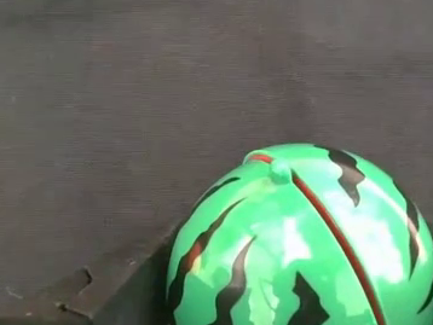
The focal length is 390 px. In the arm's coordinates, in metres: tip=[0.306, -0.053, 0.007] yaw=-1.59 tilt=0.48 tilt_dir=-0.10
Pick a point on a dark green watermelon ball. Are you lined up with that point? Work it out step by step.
Dark green watermelon ball: at (301, 263)
Where the gripper would land: (303, 234)
Error right in the image ≈ -0.006 m
Error up in the image ≈ -0.003 m
Image right, in the arm's axes = (cos(yaw), sin(yaw)) = (cos(-1.59), sin(-1.59)) = (-0.019, -1.000)
Image up, in the arm's axes = (-sin(yaw), cos(yaw)) = (1.000, -0.019)
Move = error right × image right + error up × image up = -0.006 × (-0.019, -1.000) + (-0.003) × (1.000, -0.019) = (-0.003, 0.006) m
Target = tip + move = (0.306, -0.053) + (-0.003, 0.006) = (0.303, -0.047) m
Distance to move = √((-0.003)² + 0.006²) = 0.007 m
Lined up (within 0.02 m)? 0.007 < 0.02, so yes
